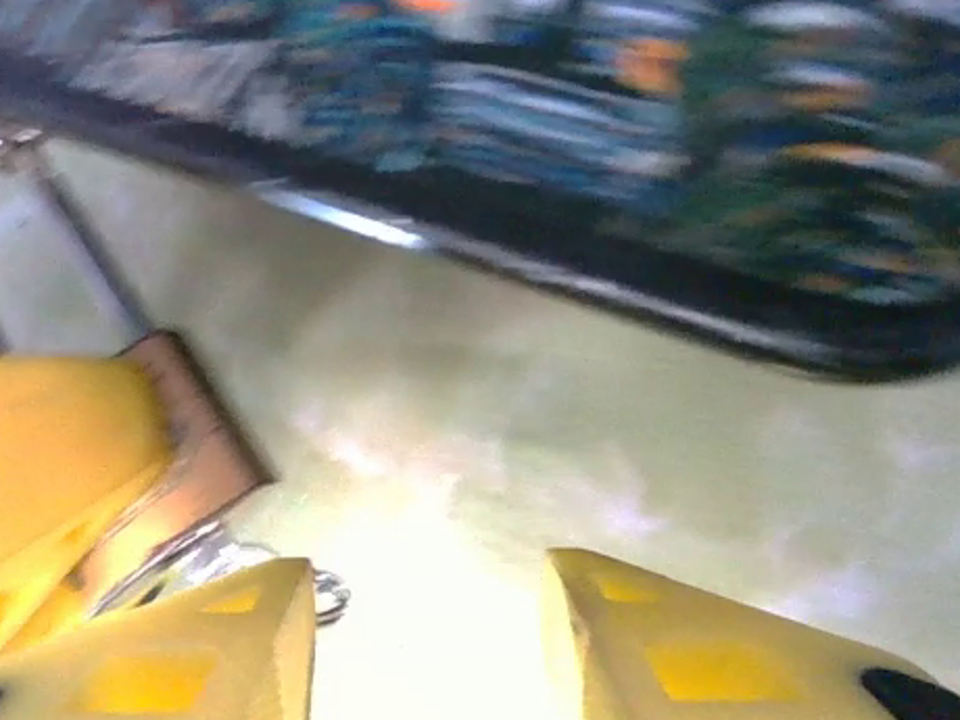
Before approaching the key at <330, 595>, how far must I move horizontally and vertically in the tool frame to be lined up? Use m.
0.017 metres left / 0.048 metres down
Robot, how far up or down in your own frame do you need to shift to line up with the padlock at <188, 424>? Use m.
0.011 metres up
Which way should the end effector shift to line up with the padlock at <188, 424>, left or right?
Left
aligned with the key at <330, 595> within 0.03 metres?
No
